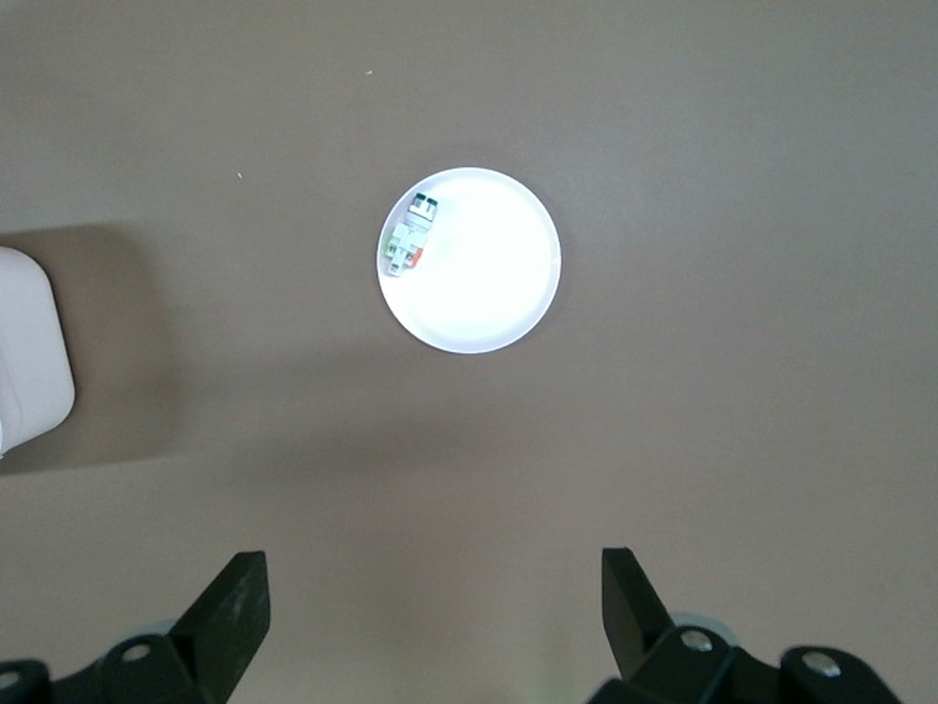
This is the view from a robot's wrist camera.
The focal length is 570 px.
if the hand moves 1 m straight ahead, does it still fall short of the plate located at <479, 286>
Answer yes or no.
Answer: No
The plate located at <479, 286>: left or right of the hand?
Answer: right
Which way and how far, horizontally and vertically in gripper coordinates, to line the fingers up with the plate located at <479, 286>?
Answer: 0.023 m right, 0.080 m up
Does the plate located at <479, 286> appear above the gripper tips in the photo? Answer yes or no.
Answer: Yes
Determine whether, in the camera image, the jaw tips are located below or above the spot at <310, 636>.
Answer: Above
